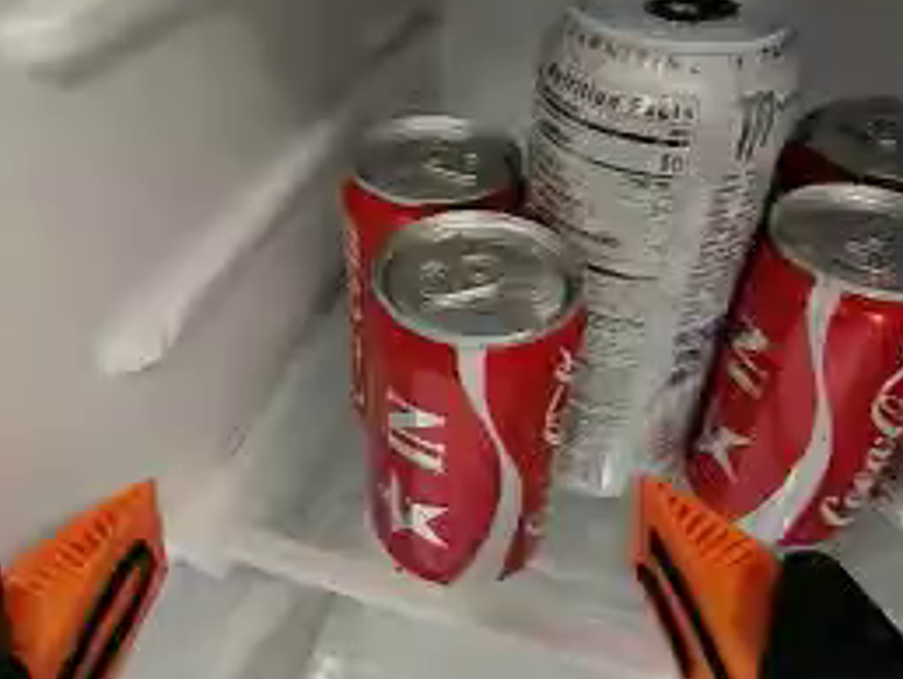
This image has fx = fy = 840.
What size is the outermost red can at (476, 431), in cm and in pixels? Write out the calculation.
Actual size ≈ 10.5 cm
Opposite edges: (476, 211), (476, 579)
Size in pixels = 579 − 211 = 368 px
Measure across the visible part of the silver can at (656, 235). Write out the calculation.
Actual size ≈ 6.0 cm
Opposite edges: (531, 196), (741, 262)
Size in pixels = √((741 − 531)² + (262 − 196)²) = 220 px
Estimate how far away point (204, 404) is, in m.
0.271
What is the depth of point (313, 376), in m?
0.332
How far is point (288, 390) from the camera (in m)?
0.324
